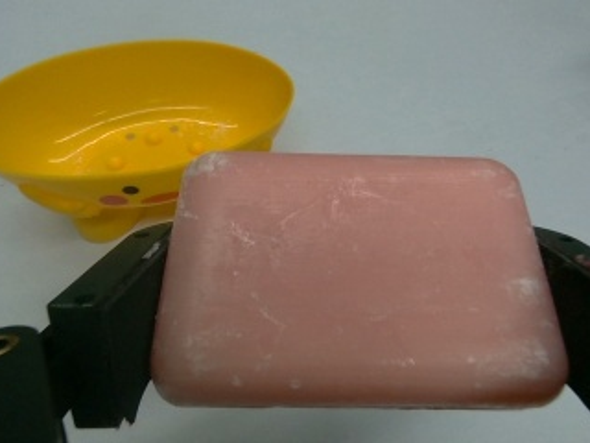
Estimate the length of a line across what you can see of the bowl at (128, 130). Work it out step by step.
True size ≈ 11.5 cm
Edge pixels: (7, 178), (278, 68)
Size in pixels = sqrt((278 - 7)^2 + (178 - 68)^2) = 292 px
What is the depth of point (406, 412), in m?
0.164
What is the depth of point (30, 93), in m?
0.164
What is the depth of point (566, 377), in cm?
7.0
